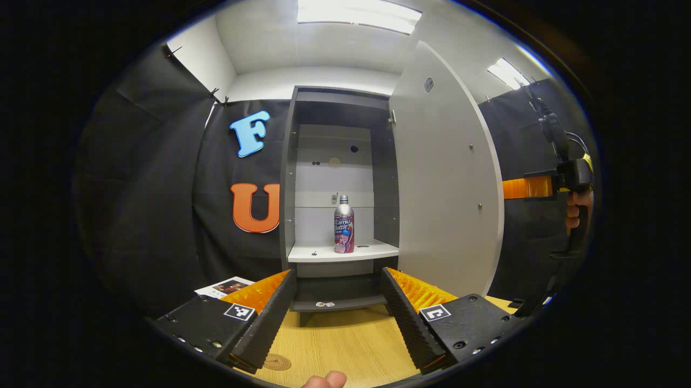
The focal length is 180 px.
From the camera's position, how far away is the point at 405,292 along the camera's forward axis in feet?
0.332

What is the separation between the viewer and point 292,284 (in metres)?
0.137

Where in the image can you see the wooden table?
(345, 345)

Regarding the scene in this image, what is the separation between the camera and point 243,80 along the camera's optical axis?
51.72 inches

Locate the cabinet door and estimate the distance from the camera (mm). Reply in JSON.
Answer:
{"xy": [445, 188], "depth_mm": 320}

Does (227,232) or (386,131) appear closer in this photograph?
(386,131)

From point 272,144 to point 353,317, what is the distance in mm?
1085

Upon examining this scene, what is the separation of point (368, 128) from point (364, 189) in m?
0.355

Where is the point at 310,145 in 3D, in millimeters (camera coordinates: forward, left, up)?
(748, 152, 253)

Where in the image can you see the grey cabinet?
(294, 178)

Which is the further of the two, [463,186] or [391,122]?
[391,122]

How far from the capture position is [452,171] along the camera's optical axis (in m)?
0.298

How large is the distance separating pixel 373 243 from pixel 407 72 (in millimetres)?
727

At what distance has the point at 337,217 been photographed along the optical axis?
0.512 m

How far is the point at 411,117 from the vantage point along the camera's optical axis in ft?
1.409

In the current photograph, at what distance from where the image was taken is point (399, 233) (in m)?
0.537

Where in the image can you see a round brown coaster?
(277,361)

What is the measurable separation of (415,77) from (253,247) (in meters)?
1.064

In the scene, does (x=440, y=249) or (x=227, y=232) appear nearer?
(x=440, y=249)

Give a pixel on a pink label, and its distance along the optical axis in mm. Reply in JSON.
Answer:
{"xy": [344, 226], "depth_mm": 503}

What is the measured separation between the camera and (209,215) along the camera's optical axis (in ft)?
2.406

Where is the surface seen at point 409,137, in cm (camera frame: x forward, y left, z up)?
(45.5, -19.3, 19.1)
